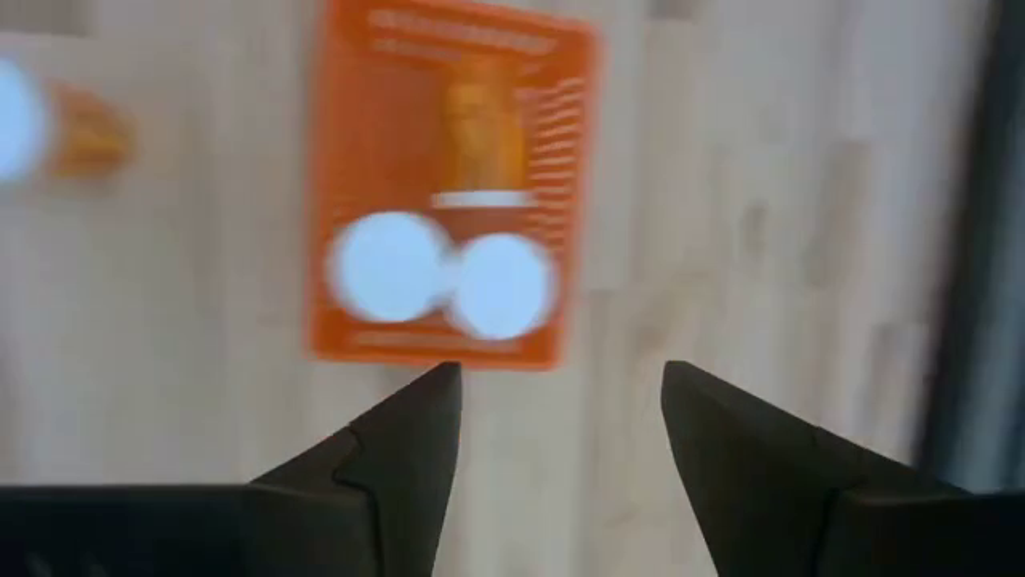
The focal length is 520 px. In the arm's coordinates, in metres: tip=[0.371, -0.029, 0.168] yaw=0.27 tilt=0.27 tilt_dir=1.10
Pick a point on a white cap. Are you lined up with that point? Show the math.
White cap: at (26, 96)
Going straight down, the gripper lands at: (491, 294)
Offset right in the picture ≈ -0.161 m
Offset up in the picture ≈ 0.073 m
Picture right, in the arm's axes = (cos(yaw), sin(yaw)) = (cos(0.27), sin(0.27)) = (0.964, 0.267)
Picture up, in the arm's axes = (-sin(yaw), cos(yaw)) = (-0.267, 0.964)
Move = offset right × picture right + offset up × picture up = -0.161 × (0.964, 0.267) + 0.073 × (-0.267, 0.964) = (-0.175, 0.027) m
Goal = tip + move = (0.371, -0.029) + (-0.175, 0.027) = (0.196, -0.002) m
Length of the move = √((-0.175)² + 0.027²) = 0.177 m
Lined up (within 0.02 m)? 0.177 ≥ 0.02, so no
